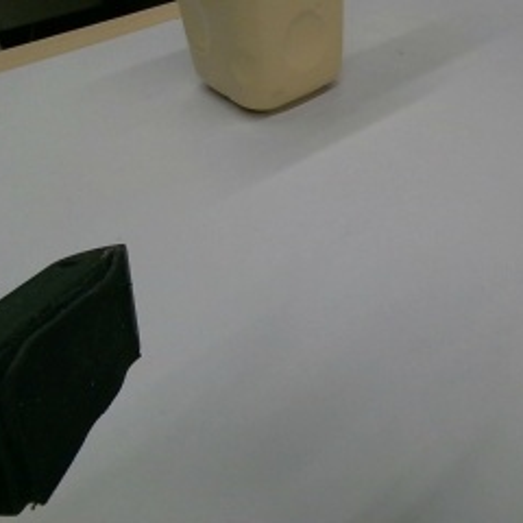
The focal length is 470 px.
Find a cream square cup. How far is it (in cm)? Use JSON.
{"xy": [264, 42], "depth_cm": 26.4}
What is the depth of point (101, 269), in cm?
8.4
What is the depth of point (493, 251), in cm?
22.0
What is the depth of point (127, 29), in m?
0.449
